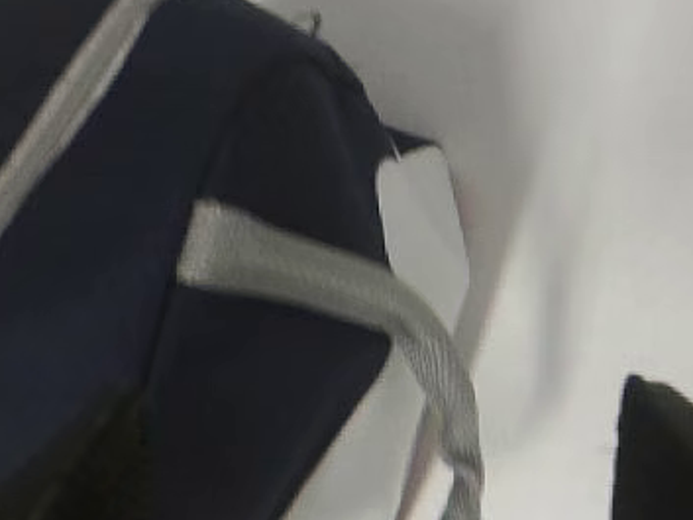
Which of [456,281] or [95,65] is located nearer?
[95,65]

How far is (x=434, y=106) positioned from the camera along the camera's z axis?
16.47 inches

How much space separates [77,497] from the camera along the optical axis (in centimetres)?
9.4

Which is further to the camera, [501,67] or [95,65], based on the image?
[501,67]

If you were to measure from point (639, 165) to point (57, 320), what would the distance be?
267 mm

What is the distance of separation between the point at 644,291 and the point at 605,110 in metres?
0.076

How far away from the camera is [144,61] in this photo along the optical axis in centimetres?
20.4

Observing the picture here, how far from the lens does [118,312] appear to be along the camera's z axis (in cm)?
18.6

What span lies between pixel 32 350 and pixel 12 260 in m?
0.019

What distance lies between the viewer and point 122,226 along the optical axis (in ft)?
0.625

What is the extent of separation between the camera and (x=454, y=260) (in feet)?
1.259

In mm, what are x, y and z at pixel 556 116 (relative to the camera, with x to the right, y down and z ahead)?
(88, -60, 398)

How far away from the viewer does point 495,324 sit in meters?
0.401

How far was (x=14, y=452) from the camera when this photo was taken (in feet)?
0.617

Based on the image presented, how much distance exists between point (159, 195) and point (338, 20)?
268 mm

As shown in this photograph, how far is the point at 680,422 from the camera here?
104 mm

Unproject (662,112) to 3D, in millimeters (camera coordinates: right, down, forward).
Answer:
(127, -59, 383)

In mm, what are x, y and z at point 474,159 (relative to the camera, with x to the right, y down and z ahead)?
(55, -43, 410)

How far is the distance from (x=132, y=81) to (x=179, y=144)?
19 mm

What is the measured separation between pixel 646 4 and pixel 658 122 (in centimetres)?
4.9
